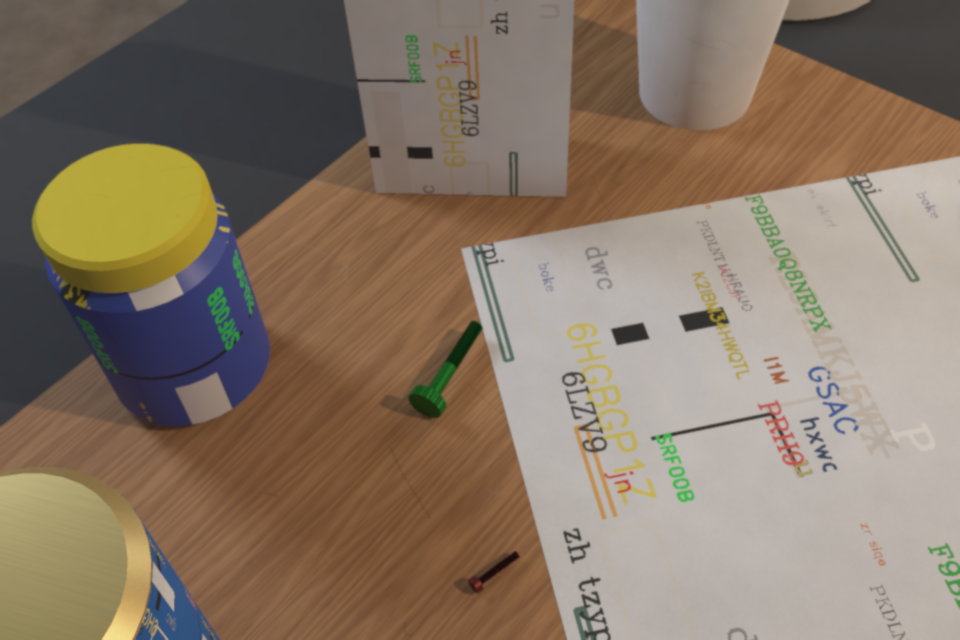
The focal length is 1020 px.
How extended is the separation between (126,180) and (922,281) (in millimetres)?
313

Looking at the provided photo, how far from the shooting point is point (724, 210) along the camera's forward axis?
0.45m

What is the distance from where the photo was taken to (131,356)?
350 mm

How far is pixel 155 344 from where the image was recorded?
13.60 inches

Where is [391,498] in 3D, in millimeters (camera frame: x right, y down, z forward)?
(-32, 65, 370)

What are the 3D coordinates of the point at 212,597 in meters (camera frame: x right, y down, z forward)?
(-0.092, 0.095, 0.350)

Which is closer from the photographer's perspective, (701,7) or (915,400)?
(915,400)

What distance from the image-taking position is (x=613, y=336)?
1.347ft

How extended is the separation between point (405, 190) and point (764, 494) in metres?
0.21

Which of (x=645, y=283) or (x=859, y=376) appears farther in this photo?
(x=645, y=283)

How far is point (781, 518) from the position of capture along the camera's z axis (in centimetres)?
35.9

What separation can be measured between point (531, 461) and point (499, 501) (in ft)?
0.07

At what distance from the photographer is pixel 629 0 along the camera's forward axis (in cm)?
54.6

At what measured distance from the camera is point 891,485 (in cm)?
36.6

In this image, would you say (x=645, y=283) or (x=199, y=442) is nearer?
(x=199, y=442)

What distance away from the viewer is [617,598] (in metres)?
0.34

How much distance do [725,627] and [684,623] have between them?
13 millimetres

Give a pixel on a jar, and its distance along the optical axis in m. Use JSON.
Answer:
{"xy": [154, 282], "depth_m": 0.327}
